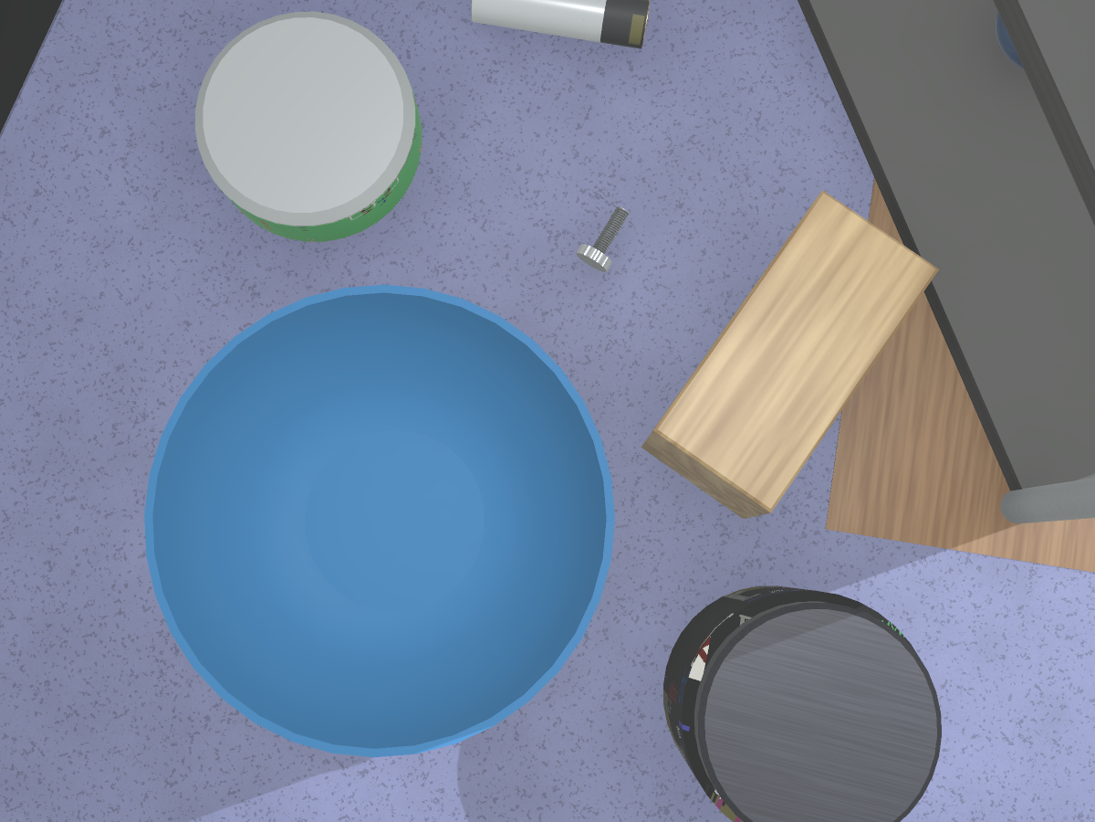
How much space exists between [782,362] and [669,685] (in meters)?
0.127

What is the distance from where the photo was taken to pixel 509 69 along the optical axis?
1.846ft

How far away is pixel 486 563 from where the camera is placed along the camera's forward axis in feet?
1.761

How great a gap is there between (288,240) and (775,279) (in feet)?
0.659

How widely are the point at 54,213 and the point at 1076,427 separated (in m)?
0.414

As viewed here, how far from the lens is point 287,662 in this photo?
516 mm

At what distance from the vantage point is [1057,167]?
542mm

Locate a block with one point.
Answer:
(790, 358)

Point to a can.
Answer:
(309, 126)

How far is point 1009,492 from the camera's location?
21.21 inches

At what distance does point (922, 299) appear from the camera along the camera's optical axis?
551 millimetres

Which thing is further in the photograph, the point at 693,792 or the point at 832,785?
the point at 693,792

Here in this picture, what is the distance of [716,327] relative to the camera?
55.1cm

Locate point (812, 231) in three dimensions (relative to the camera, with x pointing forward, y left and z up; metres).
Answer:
(0.479, -0.092, 0.062)

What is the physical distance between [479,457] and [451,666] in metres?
0.082

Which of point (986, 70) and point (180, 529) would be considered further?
point (986, 70)

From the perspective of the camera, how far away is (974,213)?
54.0 cm

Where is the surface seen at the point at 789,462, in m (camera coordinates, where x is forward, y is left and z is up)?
(0.471, -0.083, -0.018)
